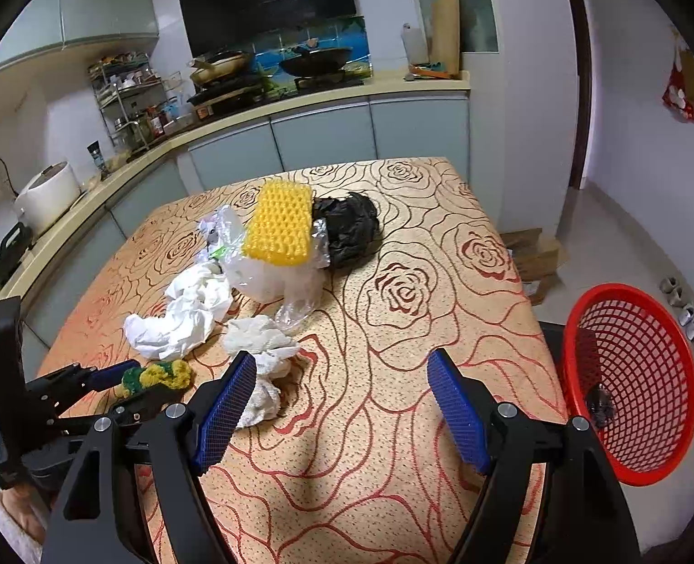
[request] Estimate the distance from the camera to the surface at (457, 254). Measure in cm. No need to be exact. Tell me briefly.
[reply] I'd say 26 cm.
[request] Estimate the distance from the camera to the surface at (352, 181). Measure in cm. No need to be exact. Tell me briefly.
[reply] I'd say 42 cm.
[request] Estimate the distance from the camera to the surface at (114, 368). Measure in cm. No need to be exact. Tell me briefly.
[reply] I'd say 17 cm.
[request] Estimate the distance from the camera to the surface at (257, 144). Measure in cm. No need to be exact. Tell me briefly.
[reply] I'd say 93 cm.
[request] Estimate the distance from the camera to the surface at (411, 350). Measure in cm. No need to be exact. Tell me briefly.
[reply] I'd say 19 cm.
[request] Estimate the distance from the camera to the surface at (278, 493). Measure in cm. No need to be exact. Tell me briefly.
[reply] I'd say 13 cm.
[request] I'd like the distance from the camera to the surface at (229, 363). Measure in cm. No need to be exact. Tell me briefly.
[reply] Its depth is about 21 cm.
